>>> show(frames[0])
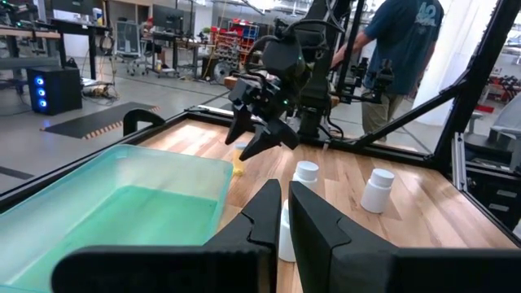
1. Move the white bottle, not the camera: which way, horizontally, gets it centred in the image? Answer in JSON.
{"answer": "left"}
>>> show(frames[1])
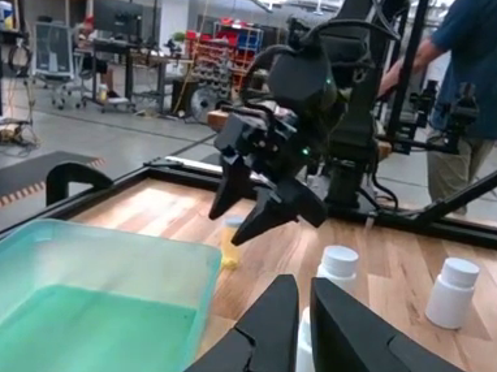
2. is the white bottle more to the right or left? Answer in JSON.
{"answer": "right"}
